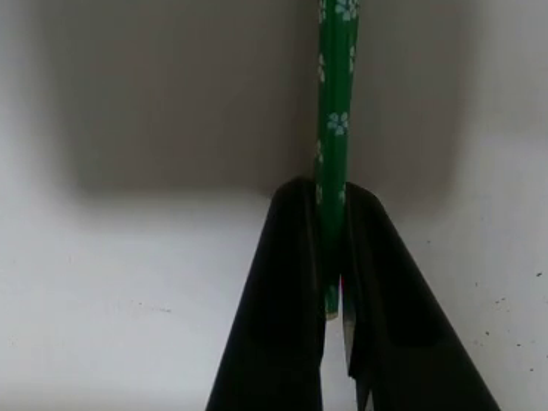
- sensor-to-surface at (x=457, y=204) distance: 131 millimeters
- estimated depth of the surface at (x=278, y=194): 121 millimeters
- range offset the surface at (x=511, y=314) behind the surface at (x=502, y=119): 27 millimeters
- distance camera to the surface at (x=117, y=154): 130 millimeters
